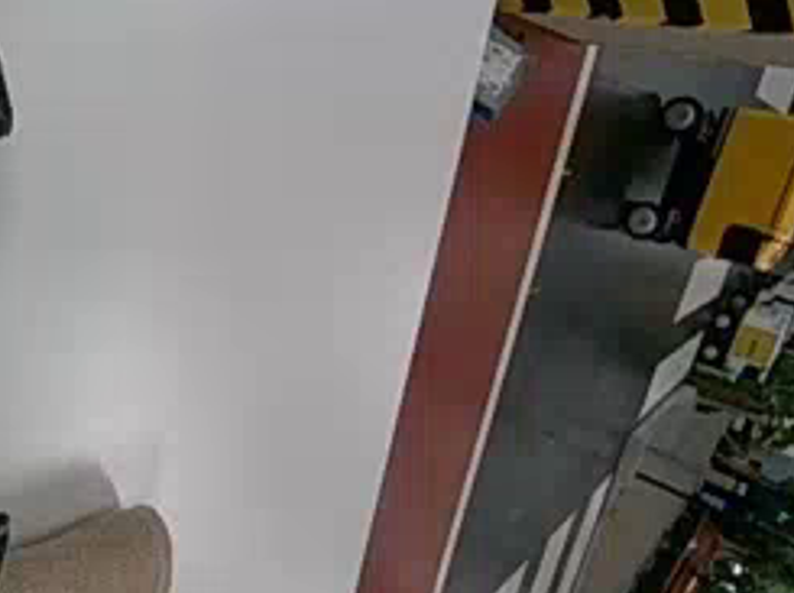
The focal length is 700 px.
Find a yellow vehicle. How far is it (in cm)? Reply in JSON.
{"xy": [750, 153], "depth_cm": 333.1}
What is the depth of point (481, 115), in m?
1.983
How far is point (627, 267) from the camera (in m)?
4.125
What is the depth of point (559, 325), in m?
3.528
